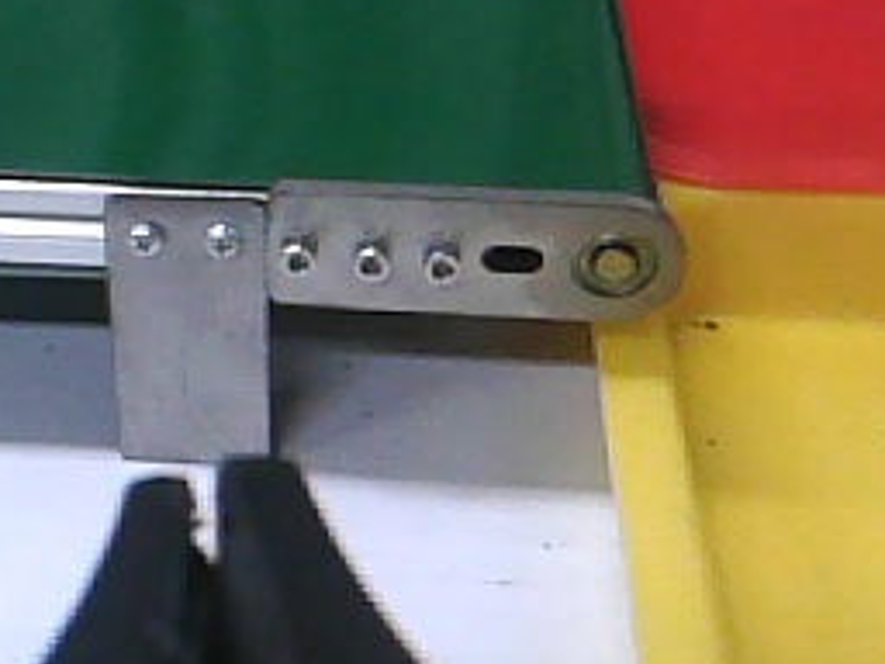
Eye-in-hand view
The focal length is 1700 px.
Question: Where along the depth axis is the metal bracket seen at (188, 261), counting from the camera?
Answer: Approximately 13.6 inches.

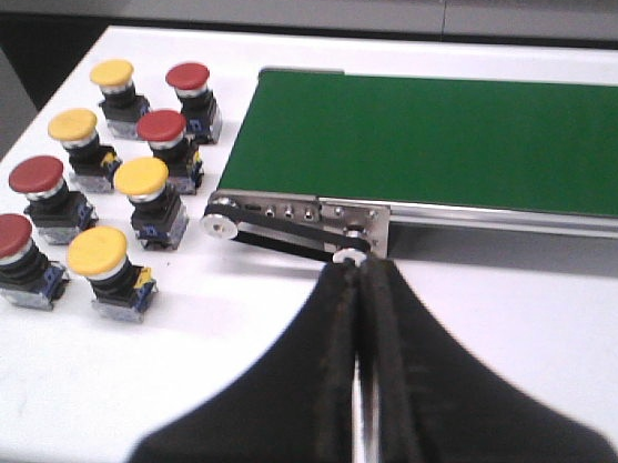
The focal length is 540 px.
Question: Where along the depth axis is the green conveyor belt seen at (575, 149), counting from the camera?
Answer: Approximately 16.3 inches.

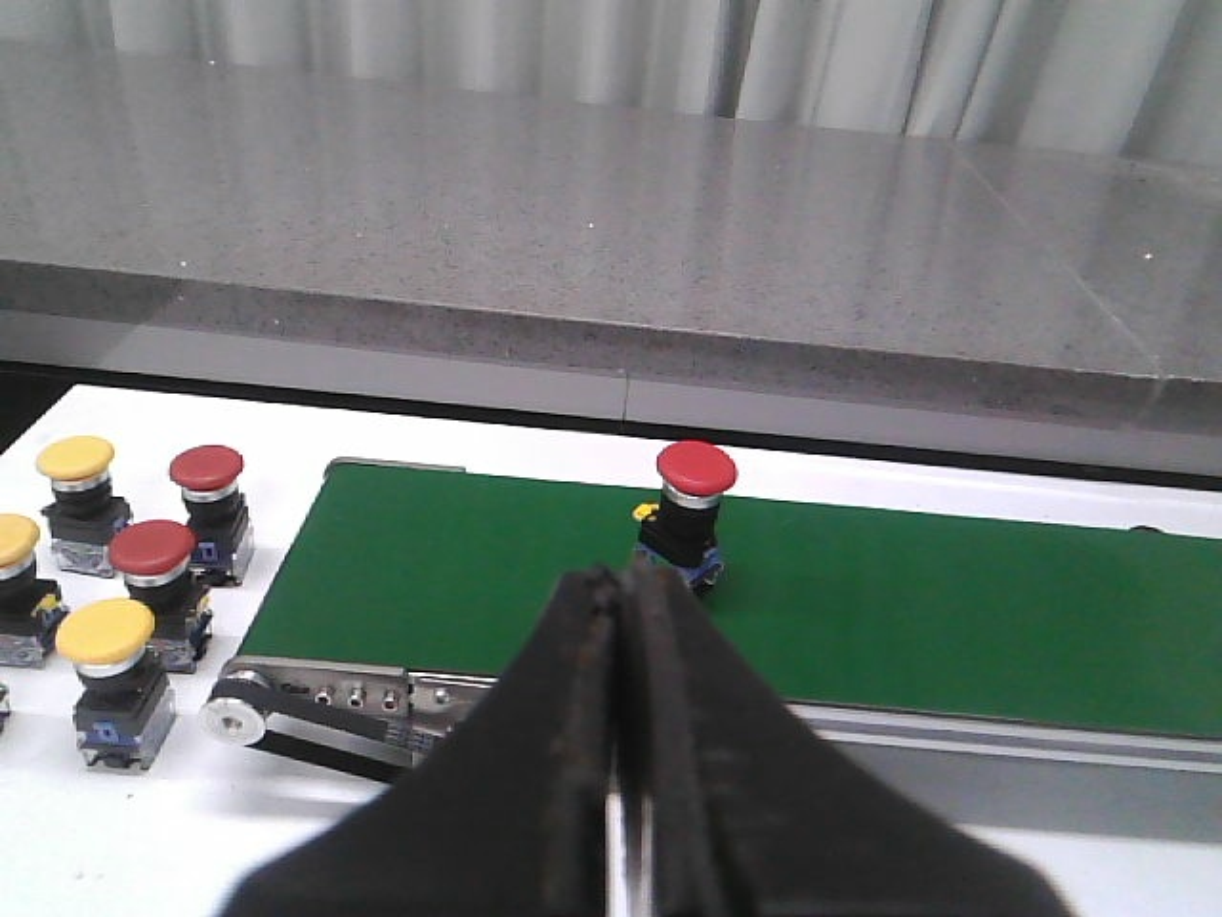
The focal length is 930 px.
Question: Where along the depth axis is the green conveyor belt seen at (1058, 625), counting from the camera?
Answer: Approximately 18.4 inches.

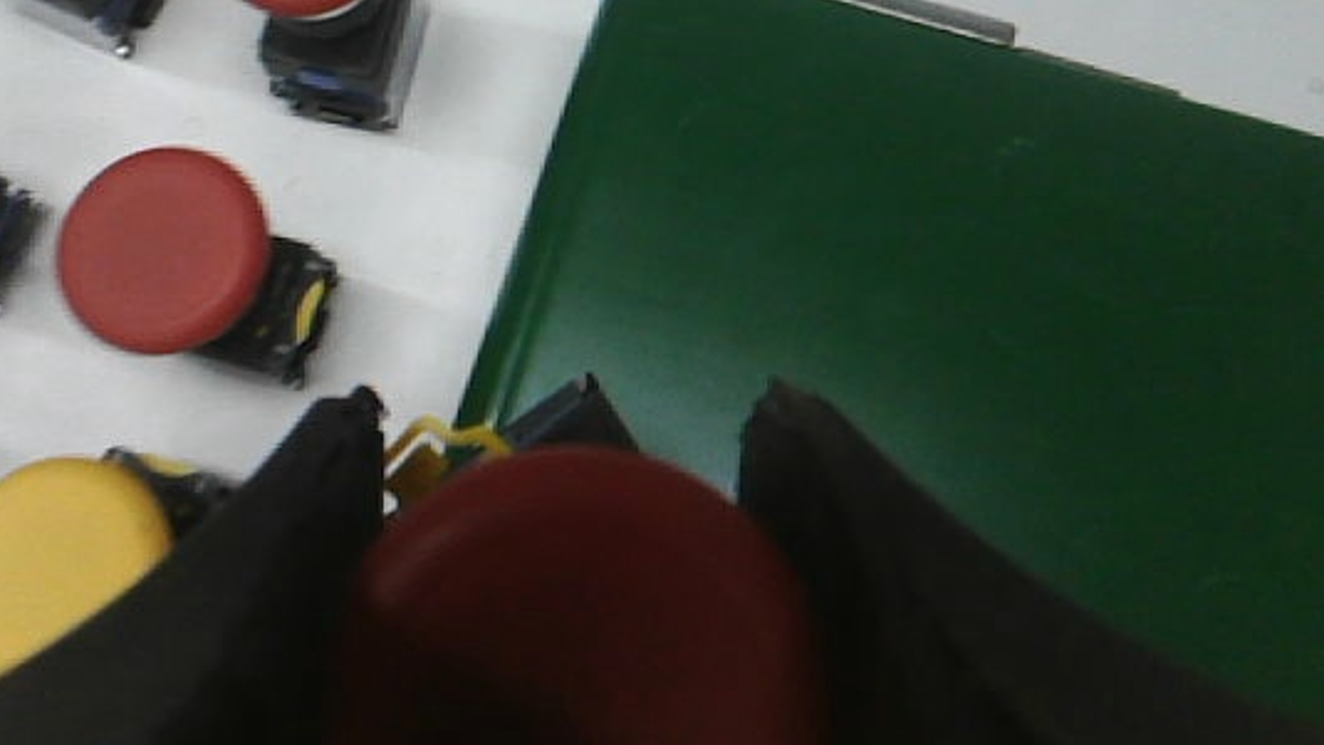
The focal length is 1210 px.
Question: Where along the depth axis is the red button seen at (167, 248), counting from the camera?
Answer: Approximately 8.7 inches.

